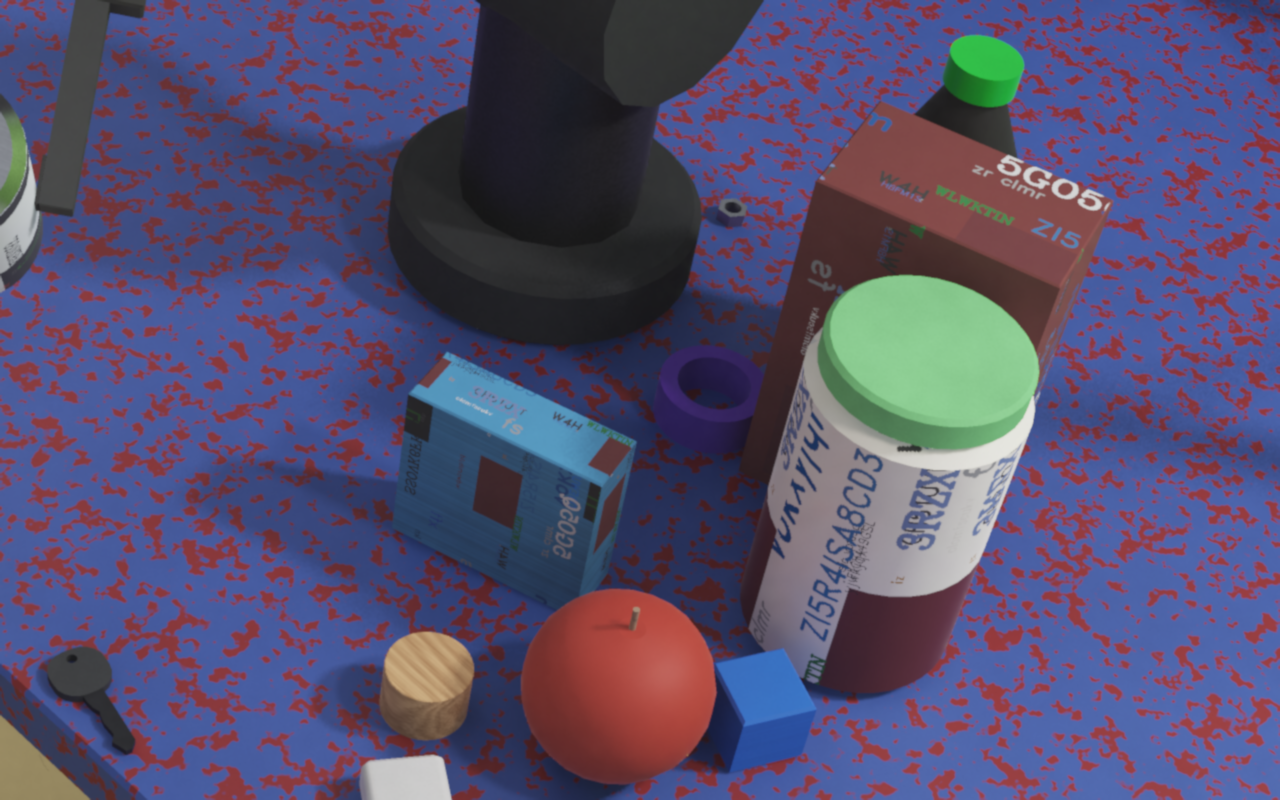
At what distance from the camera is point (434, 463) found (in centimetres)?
88.6

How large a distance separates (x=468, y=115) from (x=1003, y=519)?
0.290m

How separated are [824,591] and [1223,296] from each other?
355mm

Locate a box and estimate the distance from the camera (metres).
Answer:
(510, 482), 0.872 metres

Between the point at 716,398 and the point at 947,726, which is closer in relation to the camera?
the point at 947,726

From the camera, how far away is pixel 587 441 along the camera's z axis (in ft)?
2.838

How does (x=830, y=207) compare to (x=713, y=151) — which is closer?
(x=830, y=207)

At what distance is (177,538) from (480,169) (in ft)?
0.704

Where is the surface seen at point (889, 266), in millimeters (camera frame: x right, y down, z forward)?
(95, -51, 874)

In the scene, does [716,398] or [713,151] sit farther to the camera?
[713,151]

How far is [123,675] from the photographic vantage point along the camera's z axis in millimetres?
849

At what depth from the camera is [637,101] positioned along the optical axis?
0.932m

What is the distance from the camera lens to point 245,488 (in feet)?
3.034

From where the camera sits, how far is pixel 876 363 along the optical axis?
810 mm

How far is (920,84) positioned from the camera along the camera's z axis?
1.202 m

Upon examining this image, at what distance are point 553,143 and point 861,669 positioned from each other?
259mm

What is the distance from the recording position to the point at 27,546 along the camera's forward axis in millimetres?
886

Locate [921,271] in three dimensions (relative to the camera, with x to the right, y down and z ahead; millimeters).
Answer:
(106, -48, 868)
